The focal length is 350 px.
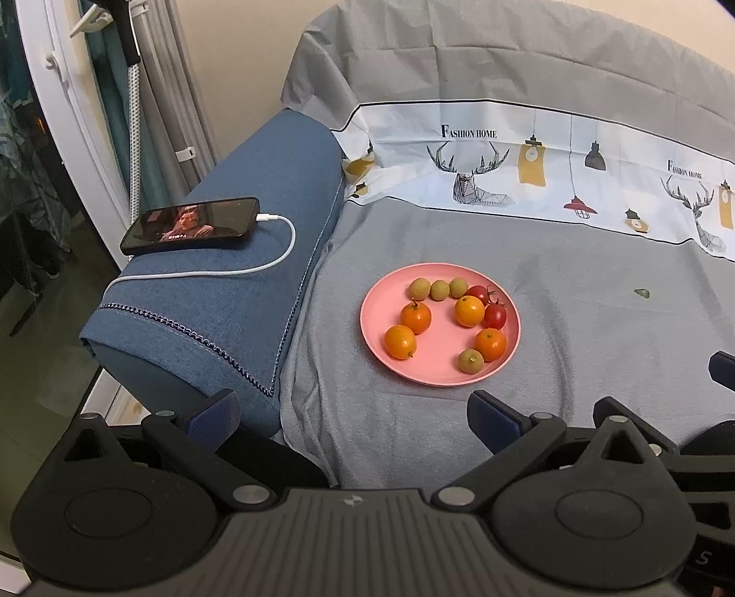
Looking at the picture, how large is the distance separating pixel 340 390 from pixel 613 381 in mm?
337

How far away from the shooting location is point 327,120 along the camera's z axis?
65.4cm

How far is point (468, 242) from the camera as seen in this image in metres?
0.561

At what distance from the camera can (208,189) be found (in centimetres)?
42.9

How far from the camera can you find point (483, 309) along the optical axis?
0.418 m

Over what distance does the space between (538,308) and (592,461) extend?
42.7 cm

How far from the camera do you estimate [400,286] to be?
478 millimetres

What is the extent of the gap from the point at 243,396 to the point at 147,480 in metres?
0.250

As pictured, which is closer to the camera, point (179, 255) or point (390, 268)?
point (179, 255)

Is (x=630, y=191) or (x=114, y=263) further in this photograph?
(x=114, y=263)

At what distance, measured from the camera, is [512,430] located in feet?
0.331

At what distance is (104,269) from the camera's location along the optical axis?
1.079 meters

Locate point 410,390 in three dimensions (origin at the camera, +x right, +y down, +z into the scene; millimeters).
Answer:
(48, 99, 370)

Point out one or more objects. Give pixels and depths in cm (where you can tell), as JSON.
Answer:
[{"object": "phone", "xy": [191, 225], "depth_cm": 33.9}, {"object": "white charging cable", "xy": [252, 270]}, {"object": "blue armrest", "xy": [233, 323], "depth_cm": 30.2}, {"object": "pink plate", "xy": [379, 323], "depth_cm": 43.3}]

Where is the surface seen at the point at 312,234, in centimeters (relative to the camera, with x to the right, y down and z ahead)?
(-8.1, -9.5, 50.7)

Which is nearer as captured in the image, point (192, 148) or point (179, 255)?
point (179, 255)

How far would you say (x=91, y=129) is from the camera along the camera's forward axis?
2.202 ft

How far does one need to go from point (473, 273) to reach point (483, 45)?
506 millimetres
